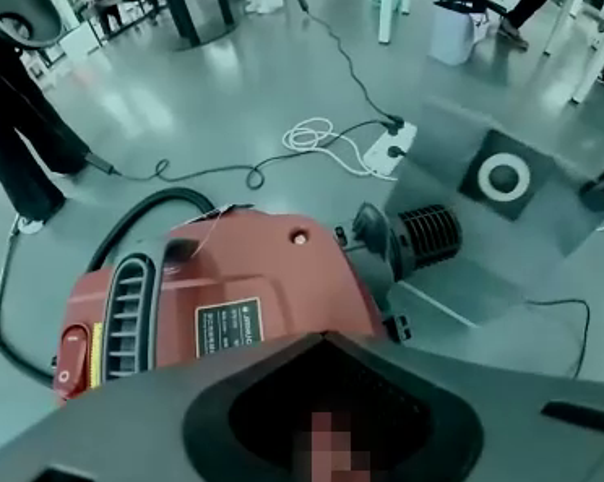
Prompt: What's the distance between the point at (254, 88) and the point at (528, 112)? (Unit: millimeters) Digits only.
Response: 1225

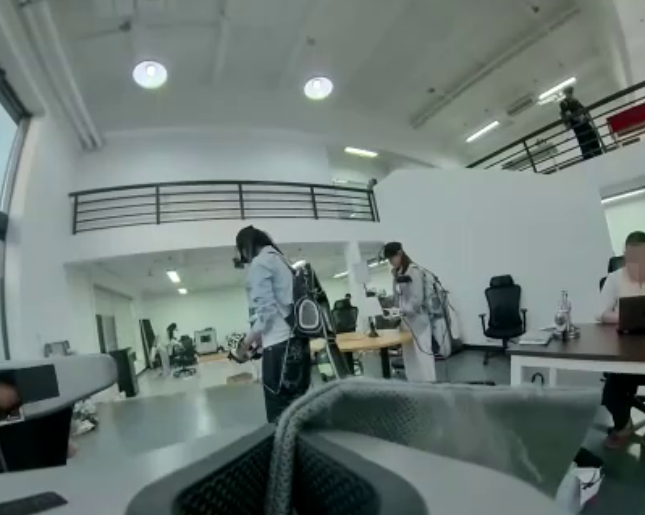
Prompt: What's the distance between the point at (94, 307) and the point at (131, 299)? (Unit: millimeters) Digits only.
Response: 1112

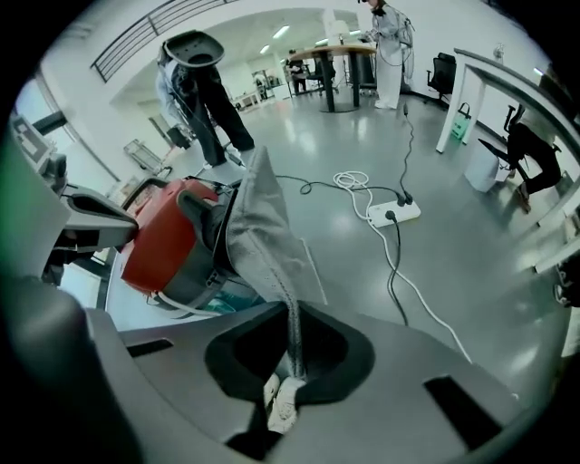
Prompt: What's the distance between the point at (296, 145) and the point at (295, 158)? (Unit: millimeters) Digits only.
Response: 213

